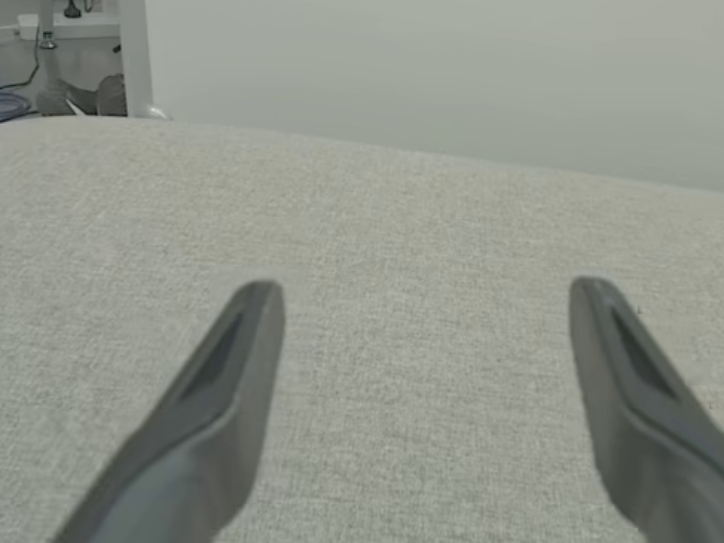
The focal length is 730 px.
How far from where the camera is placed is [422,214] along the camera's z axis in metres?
0.404

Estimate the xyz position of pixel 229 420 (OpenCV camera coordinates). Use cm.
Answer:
(-1.4, 1.6, 8.0)

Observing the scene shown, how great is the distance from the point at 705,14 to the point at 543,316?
17.34 inches

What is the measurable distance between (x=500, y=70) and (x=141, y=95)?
1.265ft

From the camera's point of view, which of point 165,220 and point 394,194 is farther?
point 394,194

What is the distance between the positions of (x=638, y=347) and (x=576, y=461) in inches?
7.45

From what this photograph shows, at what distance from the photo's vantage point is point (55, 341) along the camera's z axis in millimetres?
303

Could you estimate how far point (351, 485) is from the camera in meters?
0.252

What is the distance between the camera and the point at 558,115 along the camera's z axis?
70.2 centimetres

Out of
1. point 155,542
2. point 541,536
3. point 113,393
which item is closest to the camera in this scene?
point 155,542

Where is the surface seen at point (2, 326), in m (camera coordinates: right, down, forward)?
(-0.149, 0.023, 0.309)

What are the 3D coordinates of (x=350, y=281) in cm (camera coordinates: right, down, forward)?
(-0.5, 0.4, 34.4)

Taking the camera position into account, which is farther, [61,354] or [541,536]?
[61,354]

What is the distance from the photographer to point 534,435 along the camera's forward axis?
0.273 meters

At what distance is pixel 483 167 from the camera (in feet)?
1.573

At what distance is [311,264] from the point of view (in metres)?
0.355

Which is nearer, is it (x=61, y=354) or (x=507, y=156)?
(x=61, y=354)

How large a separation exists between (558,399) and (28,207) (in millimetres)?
287

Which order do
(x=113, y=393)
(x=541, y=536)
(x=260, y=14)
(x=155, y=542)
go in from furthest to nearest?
(x=260, y=14)
(x=113, y=393)
(x=541, y=536)
(x=155, y=542)

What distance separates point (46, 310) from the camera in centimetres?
31.9

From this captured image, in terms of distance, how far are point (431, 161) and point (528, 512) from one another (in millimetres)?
281

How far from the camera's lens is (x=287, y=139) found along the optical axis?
49.8 centimetres

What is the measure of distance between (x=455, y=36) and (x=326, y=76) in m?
0.138
